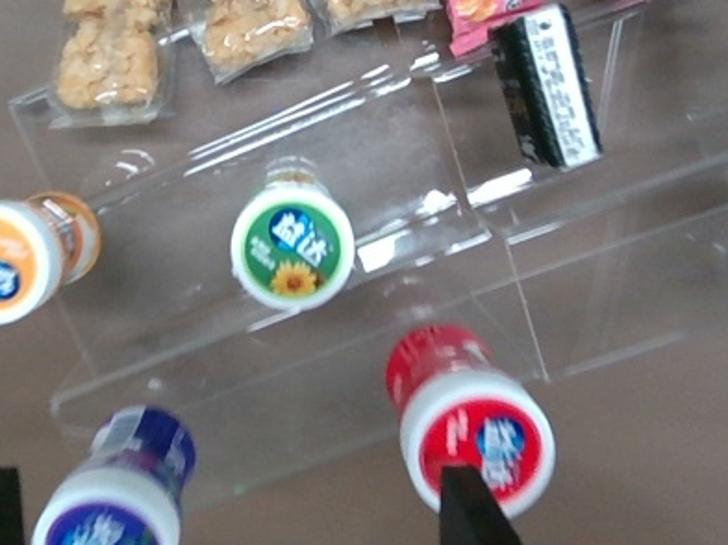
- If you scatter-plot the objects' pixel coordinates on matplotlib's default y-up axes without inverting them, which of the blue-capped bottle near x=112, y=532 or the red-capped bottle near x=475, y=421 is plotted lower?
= the red-capped bottle
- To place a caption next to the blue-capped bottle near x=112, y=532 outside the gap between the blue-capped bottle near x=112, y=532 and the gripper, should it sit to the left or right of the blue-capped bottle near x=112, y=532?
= left
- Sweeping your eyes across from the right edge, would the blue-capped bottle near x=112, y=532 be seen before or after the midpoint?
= after
